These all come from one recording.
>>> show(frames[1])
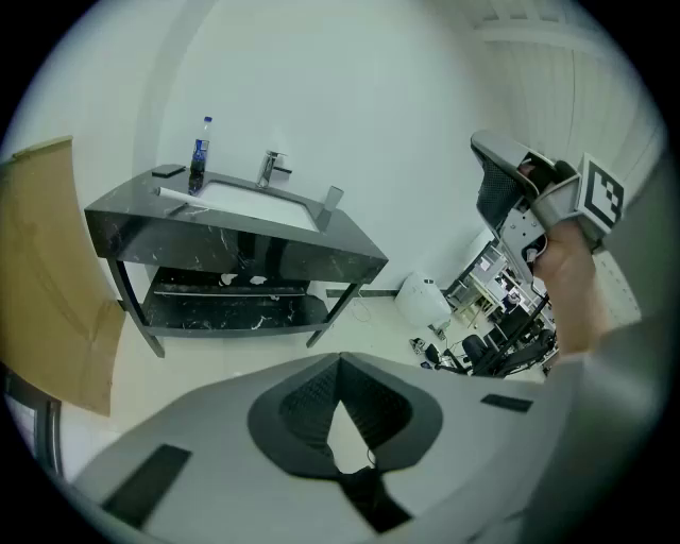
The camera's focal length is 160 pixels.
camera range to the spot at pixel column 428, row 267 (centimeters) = 238.1
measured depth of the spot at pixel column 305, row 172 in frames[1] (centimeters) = 87.9
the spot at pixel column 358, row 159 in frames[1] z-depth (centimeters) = 94.4
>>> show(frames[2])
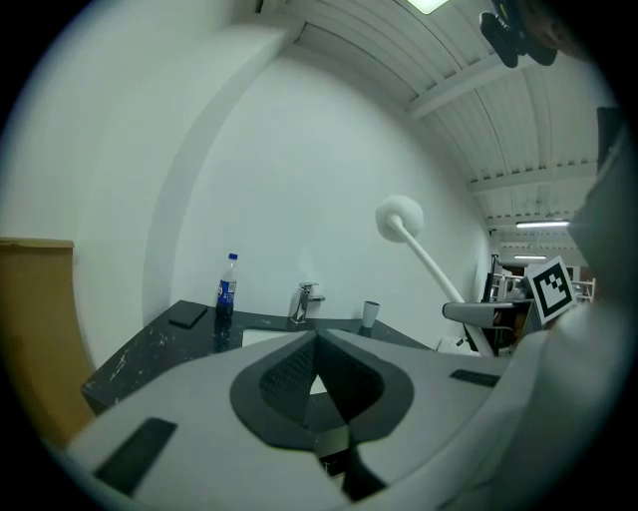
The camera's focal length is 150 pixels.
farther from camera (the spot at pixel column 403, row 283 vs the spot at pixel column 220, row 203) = spot at pixel column 403, row 283
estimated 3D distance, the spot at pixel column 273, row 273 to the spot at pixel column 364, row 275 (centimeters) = 56.9
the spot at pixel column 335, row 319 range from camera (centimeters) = 86.5
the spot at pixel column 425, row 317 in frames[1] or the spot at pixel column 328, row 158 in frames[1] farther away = spot at pixel column 425, row 317 in frames[1]
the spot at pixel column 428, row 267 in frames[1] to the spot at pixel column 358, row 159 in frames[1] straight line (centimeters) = 203.9
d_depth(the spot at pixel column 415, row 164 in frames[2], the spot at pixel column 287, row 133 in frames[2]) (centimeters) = 50.3
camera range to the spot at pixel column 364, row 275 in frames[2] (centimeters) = 95.4
